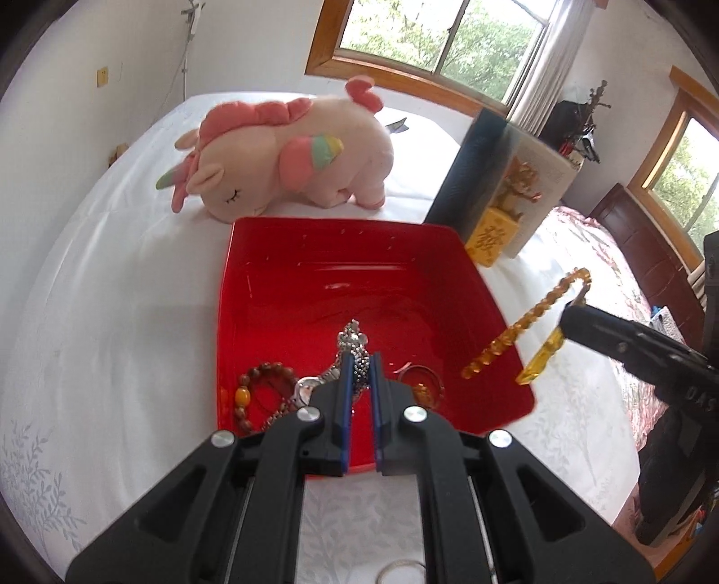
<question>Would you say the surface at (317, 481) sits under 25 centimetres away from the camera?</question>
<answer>Yes</answer>
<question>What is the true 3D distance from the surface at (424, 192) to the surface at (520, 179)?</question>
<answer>21.4 centimetres</answer>
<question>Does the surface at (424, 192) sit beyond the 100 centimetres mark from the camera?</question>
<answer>No</answer>
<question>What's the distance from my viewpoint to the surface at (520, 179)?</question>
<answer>31.8 centimetres</answer>
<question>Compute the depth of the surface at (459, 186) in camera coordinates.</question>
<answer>29.9 centimetres</answer>
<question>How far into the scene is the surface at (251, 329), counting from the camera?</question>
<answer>25.2 centimetres</answer>
